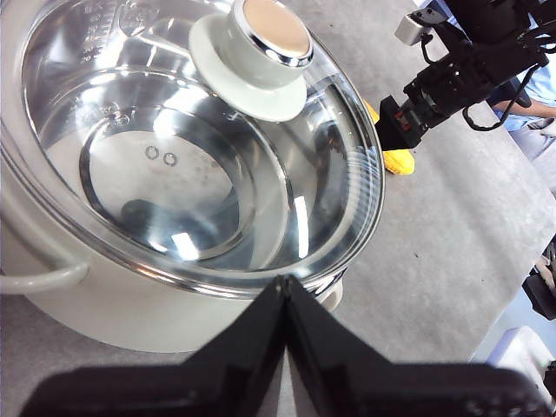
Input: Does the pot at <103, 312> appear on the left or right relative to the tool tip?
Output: left
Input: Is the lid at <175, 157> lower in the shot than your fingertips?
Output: no
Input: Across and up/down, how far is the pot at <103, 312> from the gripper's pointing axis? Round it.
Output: 9 cm left, 5 cm down
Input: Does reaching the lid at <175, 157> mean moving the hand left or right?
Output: left
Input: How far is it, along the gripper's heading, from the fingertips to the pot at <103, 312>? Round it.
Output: about 5 cm
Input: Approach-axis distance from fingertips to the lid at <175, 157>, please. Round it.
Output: about 19 cm
